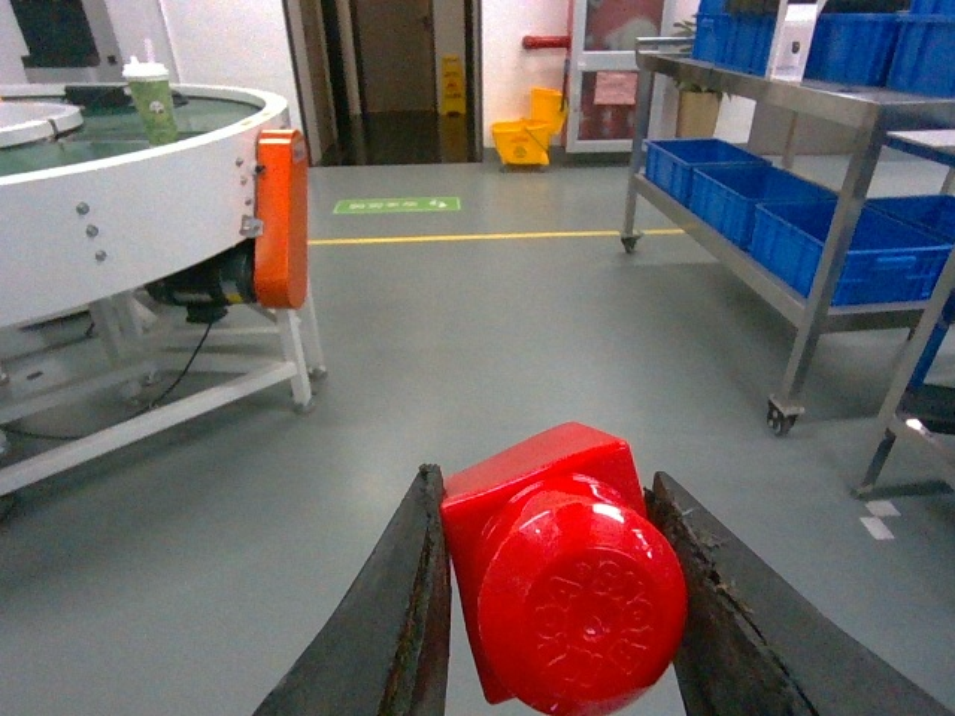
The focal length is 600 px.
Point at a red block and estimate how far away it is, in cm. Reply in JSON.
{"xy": [572, 585], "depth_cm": 7.4}
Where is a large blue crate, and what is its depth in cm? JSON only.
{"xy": [854, 44], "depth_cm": 168.7}
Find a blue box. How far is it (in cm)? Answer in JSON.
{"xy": [922, 63], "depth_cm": 151.3}
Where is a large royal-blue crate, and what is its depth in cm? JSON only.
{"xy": [727, 193], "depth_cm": 202.1}
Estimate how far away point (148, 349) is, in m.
1.921
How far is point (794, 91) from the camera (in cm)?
159.6
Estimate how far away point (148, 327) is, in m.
2.056
